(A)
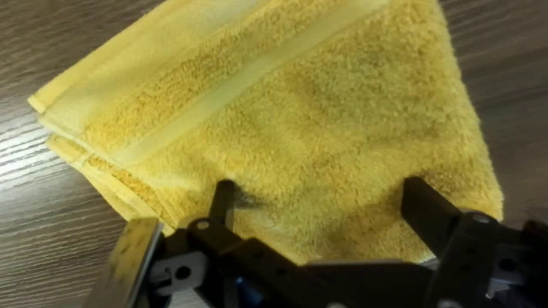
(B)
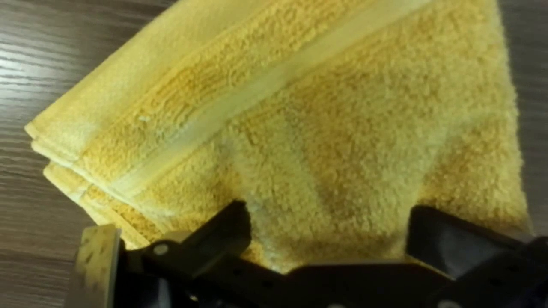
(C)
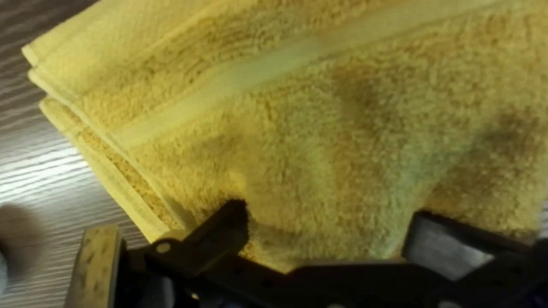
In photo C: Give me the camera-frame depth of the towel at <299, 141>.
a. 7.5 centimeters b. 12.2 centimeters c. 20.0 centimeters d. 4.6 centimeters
b
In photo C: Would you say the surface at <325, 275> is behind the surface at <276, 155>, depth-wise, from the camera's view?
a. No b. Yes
a
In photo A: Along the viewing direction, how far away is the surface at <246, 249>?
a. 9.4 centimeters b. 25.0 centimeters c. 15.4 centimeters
a
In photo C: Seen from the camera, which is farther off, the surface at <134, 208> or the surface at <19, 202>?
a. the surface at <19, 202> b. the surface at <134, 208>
a
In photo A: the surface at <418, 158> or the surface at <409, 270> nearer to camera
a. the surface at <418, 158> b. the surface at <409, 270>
b
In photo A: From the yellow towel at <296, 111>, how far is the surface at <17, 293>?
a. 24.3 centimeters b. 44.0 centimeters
a
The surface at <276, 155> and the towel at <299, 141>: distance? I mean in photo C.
1.1 centimeters
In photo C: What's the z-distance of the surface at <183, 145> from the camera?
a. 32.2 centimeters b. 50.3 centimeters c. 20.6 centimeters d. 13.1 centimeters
d
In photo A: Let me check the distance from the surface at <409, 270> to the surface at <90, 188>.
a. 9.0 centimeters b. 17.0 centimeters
b
